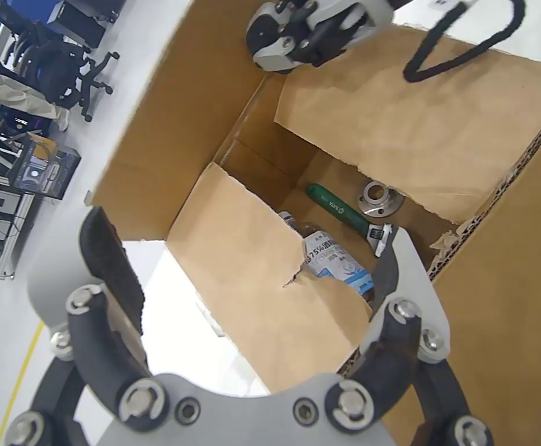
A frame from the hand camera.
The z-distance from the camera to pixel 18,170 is 2.086 meters.
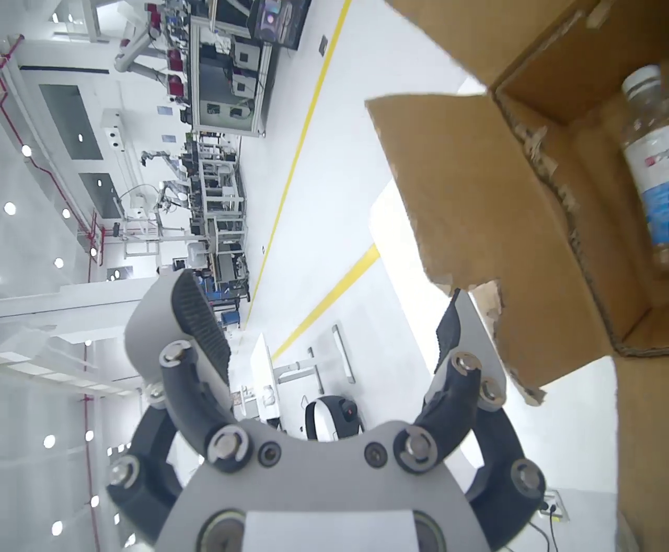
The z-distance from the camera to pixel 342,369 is 2.105 meters.
